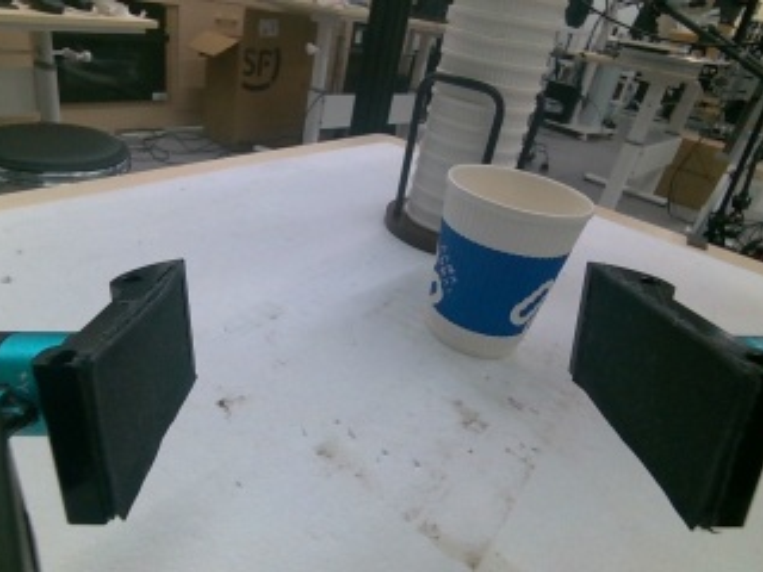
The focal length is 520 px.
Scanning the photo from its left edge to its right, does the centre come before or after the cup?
before

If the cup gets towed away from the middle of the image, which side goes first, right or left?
right

